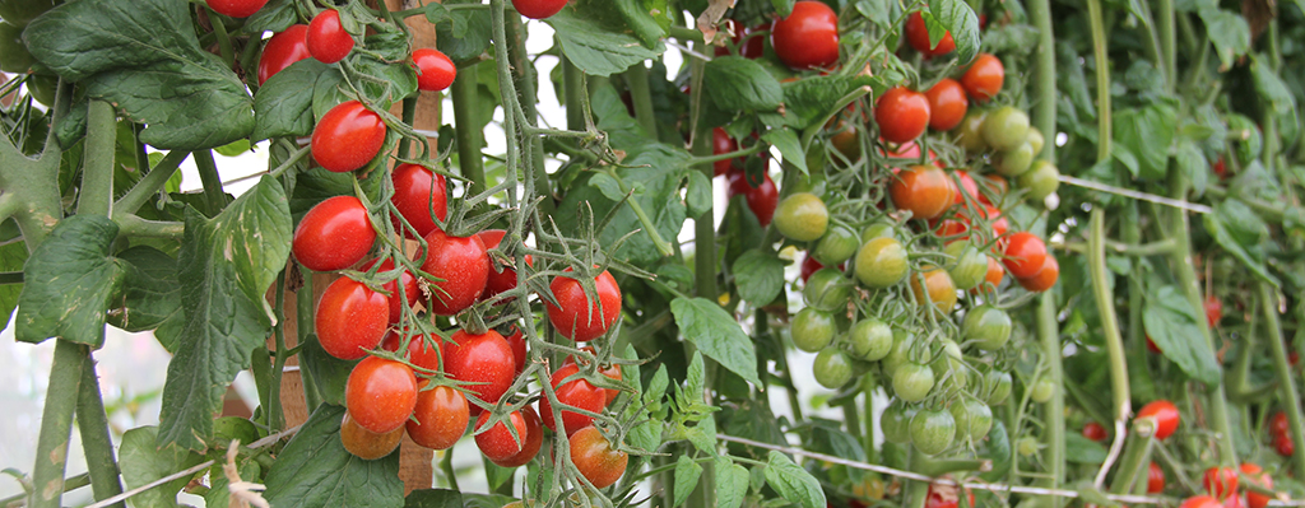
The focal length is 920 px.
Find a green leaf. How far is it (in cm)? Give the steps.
Location: (222, 306)
Edges: (175, 444), (264, 176)
Size in the image = sqrt((264 - 175)^2 + (444 - 176)^2) = 282 px
Real size ≈ 10.0 cm
Distance = focal length * real size / size in the image = 920 * 10.0 / 282 = 32.6 cm
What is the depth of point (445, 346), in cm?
33.7
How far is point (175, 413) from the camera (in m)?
0.329
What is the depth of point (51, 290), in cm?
32.6
